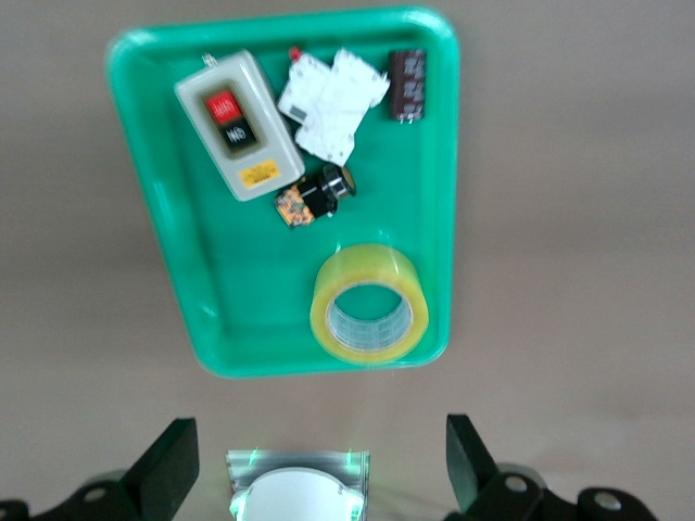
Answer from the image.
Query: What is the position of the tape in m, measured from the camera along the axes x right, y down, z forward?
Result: (0.030, 0.077, 0.425)
